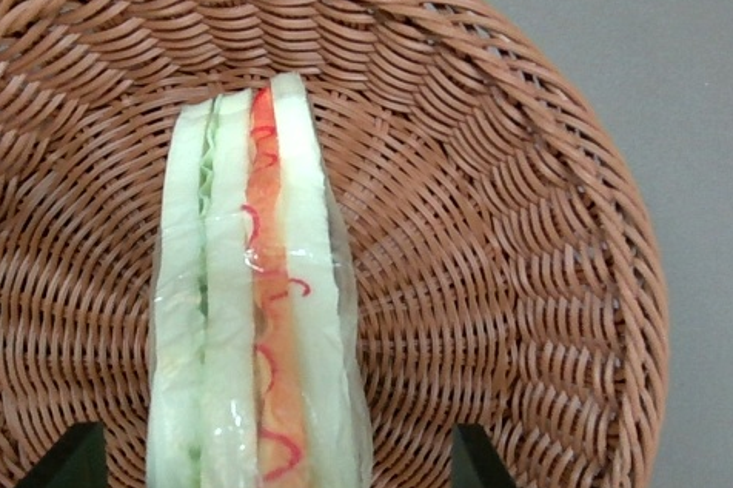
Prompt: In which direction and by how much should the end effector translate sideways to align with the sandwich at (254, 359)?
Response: 0.5 cm left

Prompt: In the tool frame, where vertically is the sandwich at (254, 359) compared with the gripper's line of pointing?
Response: 2.8 cm up

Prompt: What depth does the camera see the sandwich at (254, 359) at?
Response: about 14.3 cm

